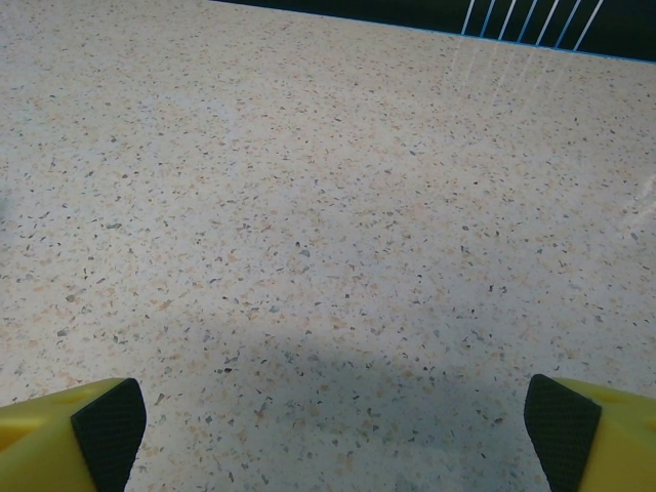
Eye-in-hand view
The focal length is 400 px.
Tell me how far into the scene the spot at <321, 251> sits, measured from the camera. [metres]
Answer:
0.208m
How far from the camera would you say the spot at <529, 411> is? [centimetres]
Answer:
9.2cm
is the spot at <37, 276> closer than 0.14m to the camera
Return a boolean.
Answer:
false
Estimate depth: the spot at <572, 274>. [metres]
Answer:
0.210m
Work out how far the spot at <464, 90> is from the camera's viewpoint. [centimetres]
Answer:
31.4cm
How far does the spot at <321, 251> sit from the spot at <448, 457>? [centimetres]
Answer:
10.8cm
